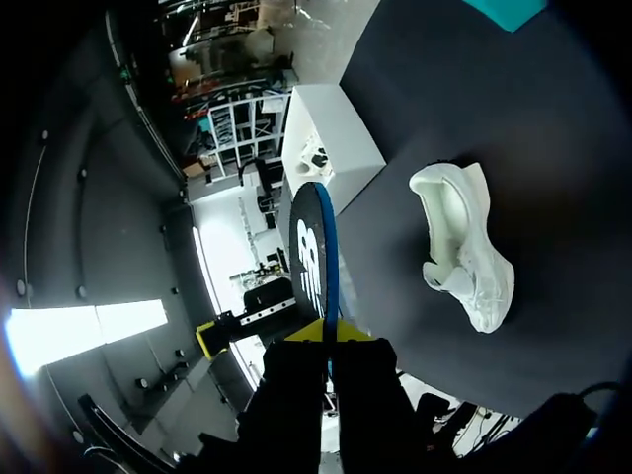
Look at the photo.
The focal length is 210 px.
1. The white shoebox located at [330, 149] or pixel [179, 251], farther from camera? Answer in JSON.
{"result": "pixel [179, 251]"}
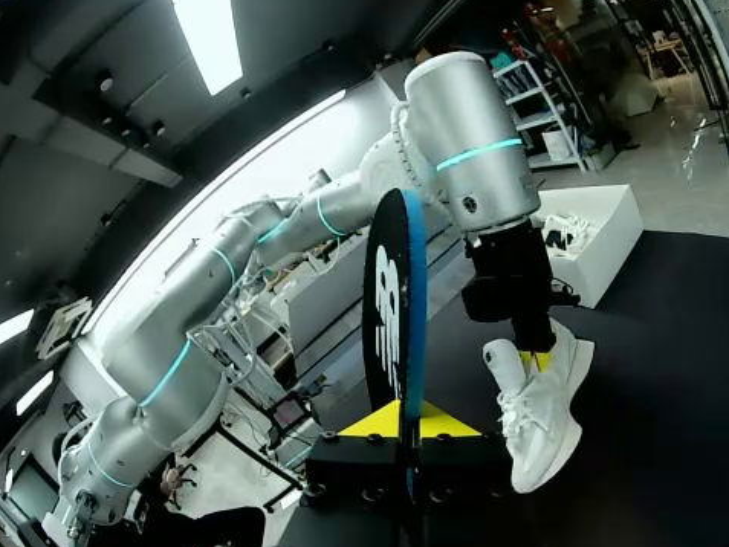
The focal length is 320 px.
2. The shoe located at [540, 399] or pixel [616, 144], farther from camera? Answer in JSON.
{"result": "pixel [616, 144]"}
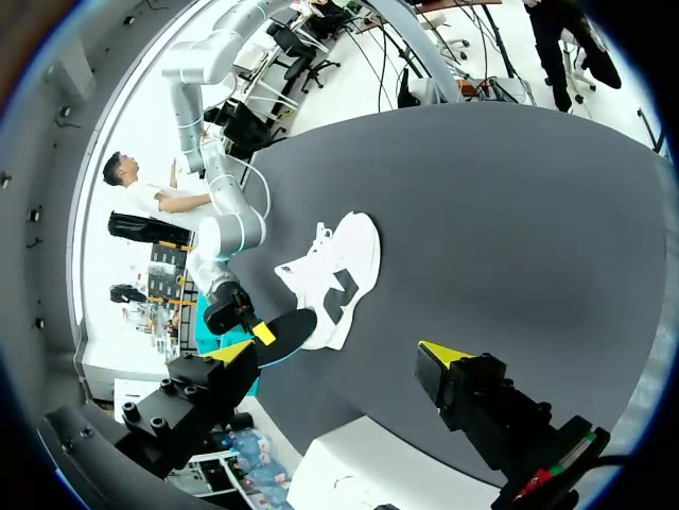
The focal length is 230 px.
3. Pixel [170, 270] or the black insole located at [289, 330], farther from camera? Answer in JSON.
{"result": "pixel [170, 270]"}
